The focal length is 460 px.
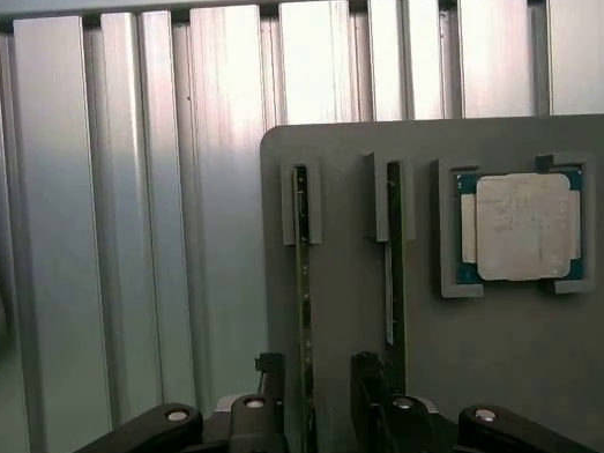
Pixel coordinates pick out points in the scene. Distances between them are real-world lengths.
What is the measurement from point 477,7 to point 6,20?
0.695ft

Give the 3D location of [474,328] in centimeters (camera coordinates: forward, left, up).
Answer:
(20.1, -7.5, -4.5)

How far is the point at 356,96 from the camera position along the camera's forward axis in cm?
20.3

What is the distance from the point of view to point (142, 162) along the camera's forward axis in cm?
20.3

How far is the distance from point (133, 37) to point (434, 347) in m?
0.19

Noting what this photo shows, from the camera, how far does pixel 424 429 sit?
0.306 feet

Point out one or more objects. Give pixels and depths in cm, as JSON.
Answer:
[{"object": "square silver processor chip", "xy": [522, 225], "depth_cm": 18.6}, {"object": "grey holder", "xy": [476, 362], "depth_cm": 20.2}, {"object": "ram", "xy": [300, 269], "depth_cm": 18.1}]

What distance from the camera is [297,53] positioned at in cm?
20.1

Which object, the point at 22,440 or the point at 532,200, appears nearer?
the point at 532,200

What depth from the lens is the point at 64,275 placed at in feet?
0.67

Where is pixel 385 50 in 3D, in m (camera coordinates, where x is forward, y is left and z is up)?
(0.202, -0.037, 0.079)

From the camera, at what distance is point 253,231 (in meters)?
0.20

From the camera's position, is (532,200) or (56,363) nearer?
(532,200)

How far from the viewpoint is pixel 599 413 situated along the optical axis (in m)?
0.20

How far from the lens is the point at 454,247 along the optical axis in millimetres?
189

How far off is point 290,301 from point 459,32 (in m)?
0.14
